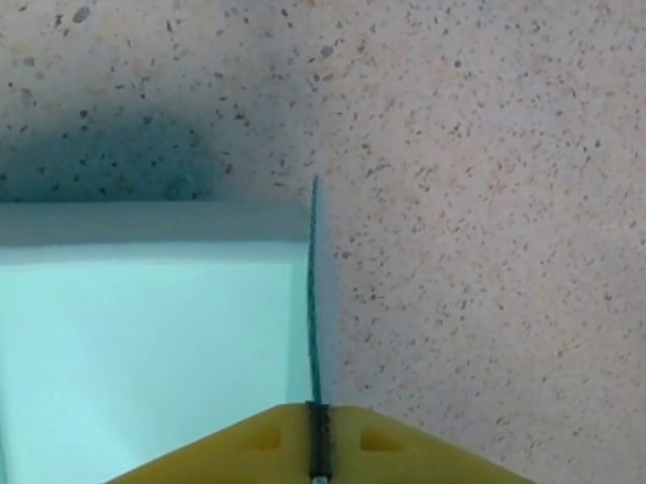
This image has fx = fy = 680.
Estimate the real-world distance between the paper box at (132, 346) and the point at (318, 54). I need it in cm. Format: JSON
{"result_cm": 11.8}

Which of the point at (37, 42) and the paper box at (132, 346) is the camera farther from? Format: JSON
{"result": "paper box at (132, 346)"}

I'm trying to figure out if the point at (533, 358) or the point at (454, 2) is closer to the camera. Which? Format: JSON
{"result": "point at (454, 2)"}

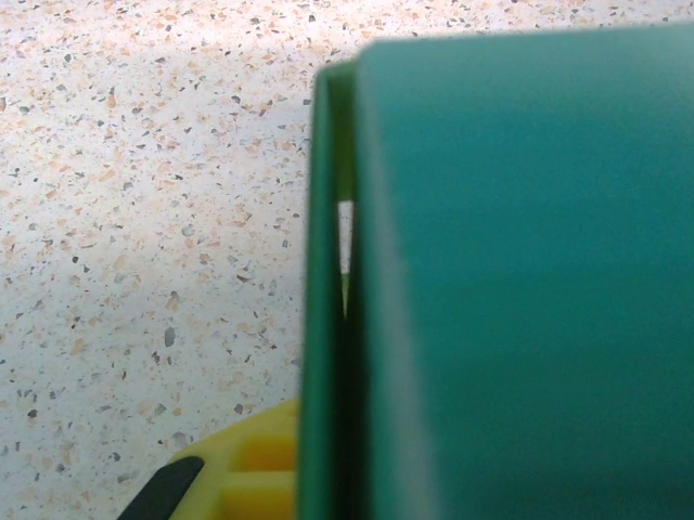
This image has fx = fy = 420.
Estimate the real-world distance between the point at (311, 46) and the point at (204, 63). I need it in cm. Format: JSON
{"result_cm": 4.1}

Which of the point at (208, 423) and the point at (23, 30) is the camera farther from? Format: JSON
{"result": "point at (23, 30)"}

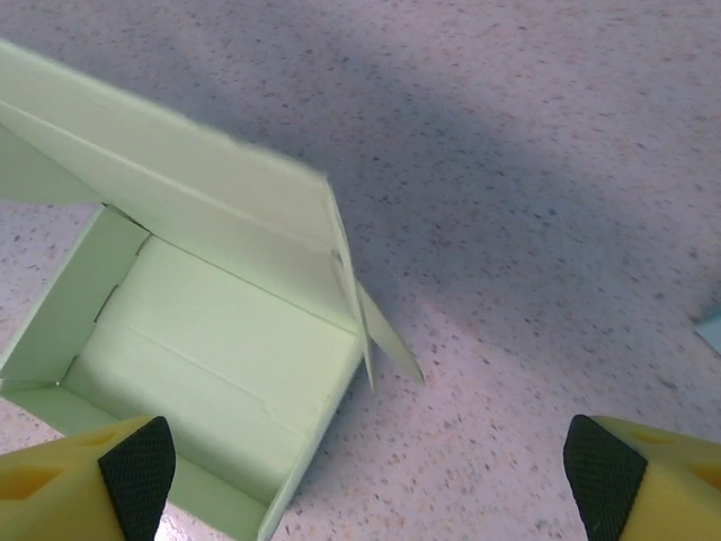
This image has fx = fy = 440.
Estimate the real-world distance between the paper box at (225, 337) and the point at (428, 524). I need it in cm. Format: JSON
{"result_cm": 14.6}

Which of the point at (172, 221) and the paper box at (225, 337) is the camera farther from? Format: JSON
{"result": "paper box at (225, 337)"}

